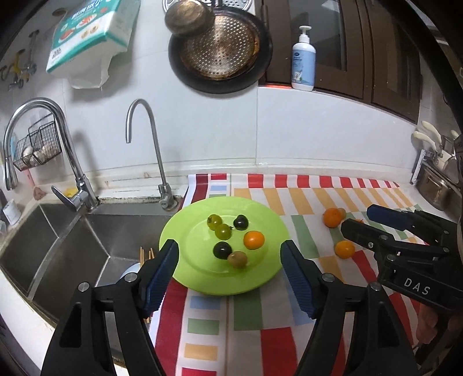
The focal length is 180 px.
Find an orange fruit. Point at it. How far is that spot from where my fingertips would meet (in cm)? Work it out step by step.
Where the fingertips would meet: pixel (229, 242), depth ≈ 13.1 cm
Orange fruit: pixel (254, 239), depth ≈ 27.2 cm
Ahead = object depth - fingertip depth = 27.2 - 13.1 = 14.1 cm
Right of the fingertips ≈ 4.0 cm
Down from the fingertips ≈ 3.3 cm
Straight-line distance = √(ahead² + right² + down²) = √(14.1² + 4.0² + 3.3²) = 15.0 cm
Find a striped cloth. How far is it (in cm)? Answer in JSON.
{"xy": [257, 332], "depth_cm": 17.2}
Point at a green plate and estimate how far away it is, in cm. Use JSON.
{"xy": [200, 270], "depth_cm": 24.7}
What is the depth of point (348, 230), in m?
0.125
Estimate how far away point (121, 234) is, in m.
0.435
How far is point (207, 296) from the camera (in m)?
0.217
